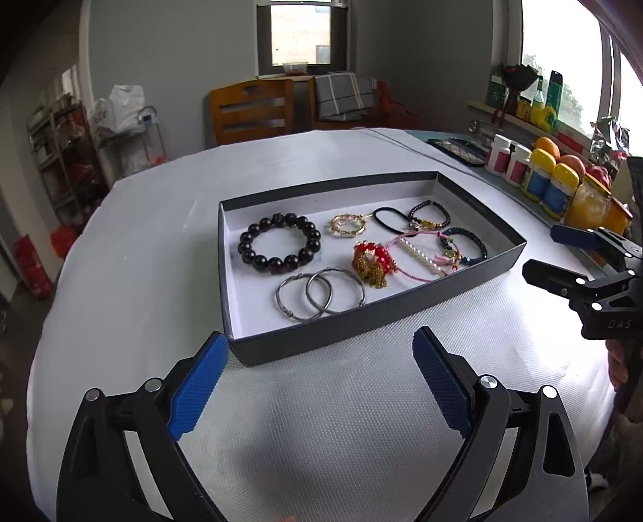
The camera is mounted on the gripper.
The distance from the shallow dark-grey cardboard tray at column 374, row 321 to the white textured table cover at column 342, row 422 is 2.9 inches.
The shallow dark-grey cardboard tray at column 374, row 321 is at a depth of 6.7 inches.
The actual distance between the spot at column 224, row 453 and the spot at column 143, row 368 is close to 3.8 inches.
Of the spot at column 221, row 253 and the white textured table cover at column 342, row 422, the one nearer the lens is the white textured table cover at column 342, row 422.
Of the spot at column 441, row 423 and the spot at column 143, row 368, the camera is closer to the spot at column 441, row 423.
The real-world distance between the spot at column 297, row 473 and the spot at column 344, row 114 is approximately 50.5 inches.
